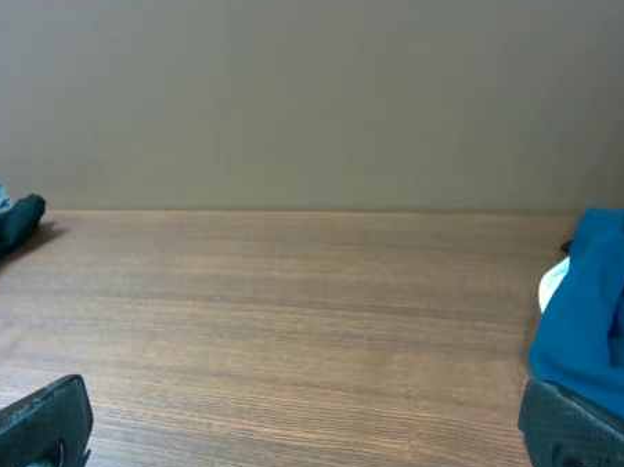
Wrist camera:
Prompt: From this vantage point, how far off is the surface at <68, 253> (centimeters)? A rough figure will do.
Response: 59 cm

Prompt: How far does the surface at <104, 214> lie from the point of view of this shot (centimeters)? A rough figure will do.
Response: 70 cm

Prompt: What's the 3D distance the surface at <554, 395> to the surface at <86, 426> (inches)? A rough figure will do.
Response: 4 in

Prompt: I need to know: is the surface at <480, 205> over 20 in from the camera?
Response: yes

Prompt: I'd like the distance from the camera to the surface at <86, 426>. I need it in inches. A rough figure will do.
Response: 4 in

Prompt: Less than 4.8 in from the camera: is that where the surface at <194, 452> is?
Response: no

